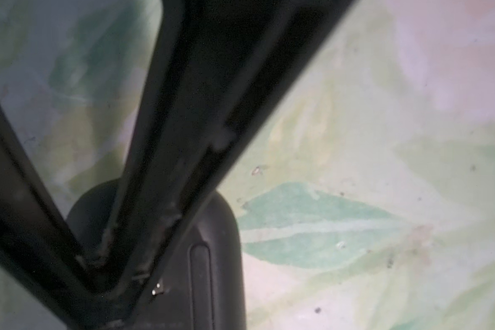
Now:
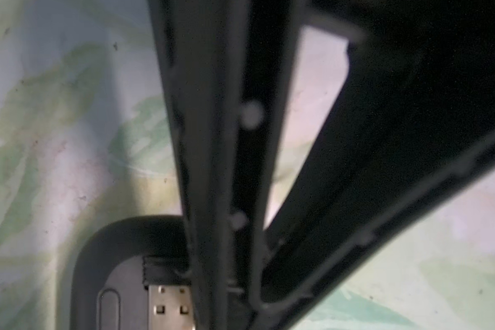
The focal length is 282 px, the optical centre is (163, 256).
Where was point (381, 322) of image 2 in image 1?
[355, 220]
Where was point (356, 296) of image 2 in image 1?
[324, 194]
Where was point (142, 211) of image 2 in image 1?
[90, 143]
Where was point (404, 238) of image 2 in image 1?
[376, 123]
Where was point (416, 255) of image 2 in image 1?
[391, 140]
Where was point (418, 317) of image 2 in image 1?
[398, 208]
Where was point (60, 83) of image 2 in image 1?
out of view
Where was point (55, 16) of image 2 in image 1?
out of view
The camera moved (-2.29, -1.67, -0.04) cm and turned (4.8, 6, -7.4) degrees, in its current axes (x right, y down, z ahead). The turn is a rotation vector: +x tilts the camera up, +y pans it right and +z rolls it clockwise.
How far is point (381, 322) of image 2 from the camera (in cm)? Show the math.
In image 1: (355, 220)
Lens distortion: small
Without the rotation = (355, 220) rotated by (-4.8, -6, 7.4) degrees = (315, 267)
Parallax in x = 315 − 381 = -66 px
Pixels from centre = 315 − 163 = 152 px
Depth = (focal length × move right − pixels from centre × move ahead) ÷ parallax = (282 × (-2.29) − 152 × (-0.04)) ÷ (-66) = (-645.78 − (-6.08)) ÷ (-66) = -639.7 ÷ (-66) = 9.7 cm
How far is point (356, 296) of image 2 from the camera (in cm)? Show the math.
In image 1: (324, 194)
Lens distortion: small
Without the rotation = (324, 194) rotated by (-4.8, -6, 7.4) degrees = (290, 239)
Parallax in x = 290 − 356 = -66 px
Pixels from centre = 290 − 163 = 127 px
Depth = (focal length × move right − pixels from centre × move ahead) ÷ parallax = (282 × (-2.29) − 127 × (-0.04)) ÷ (-66) = (-645.78 − (-5.08)) ÷ (-66) = -640.7 ÷ (-66) = 9.7 cm
